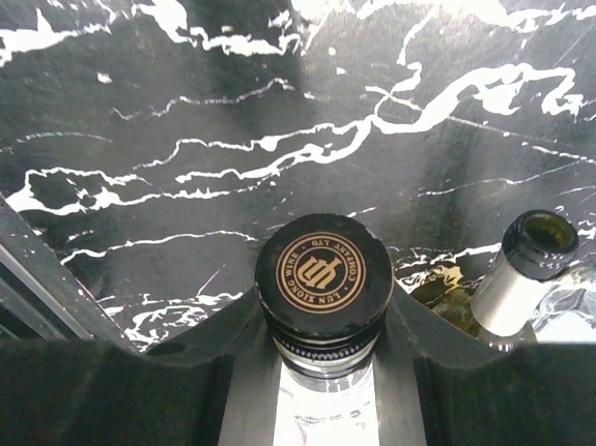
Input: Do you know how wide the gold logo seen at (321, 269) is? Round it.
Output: ~2 cm
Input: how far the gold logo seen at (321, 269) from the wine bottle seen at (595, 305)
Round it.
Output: ~27 cm
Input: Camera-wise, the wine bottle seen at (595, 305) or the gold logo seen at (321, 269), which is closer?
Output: the gold logo
